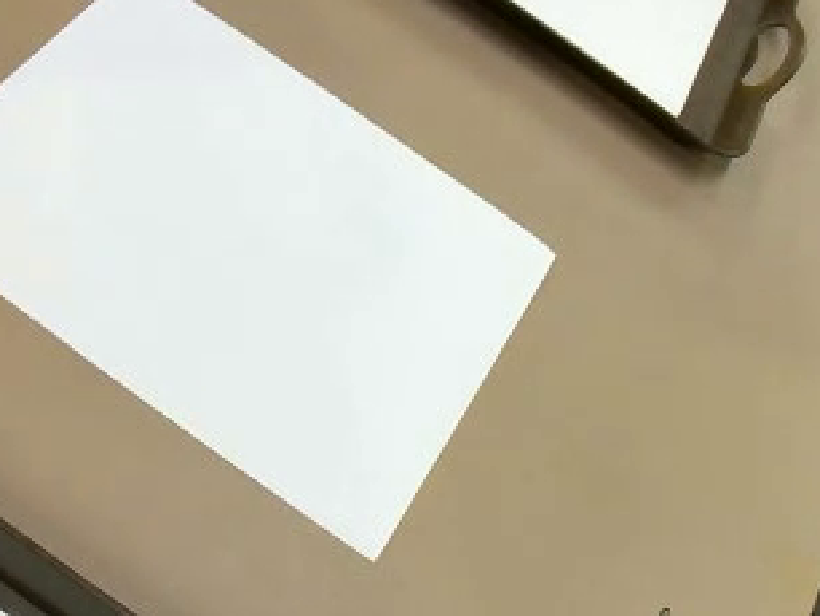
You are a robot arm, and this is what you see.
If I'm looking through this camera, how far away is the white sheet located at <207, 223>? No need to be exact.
Approximately 48 centimeters.
